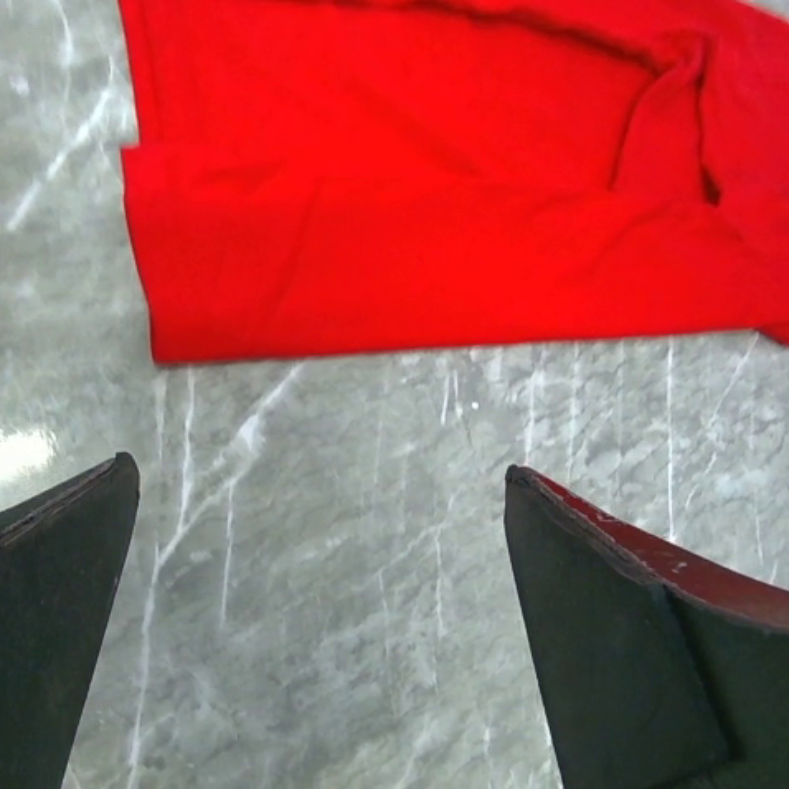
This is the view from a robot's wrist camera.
Is the cloth at (x=363, y=174) on the gripper's right or left side? right
Along the direction of approach, how far does the cloth at (x=363, y=174) lie ahead of the tips? 21.7 cm
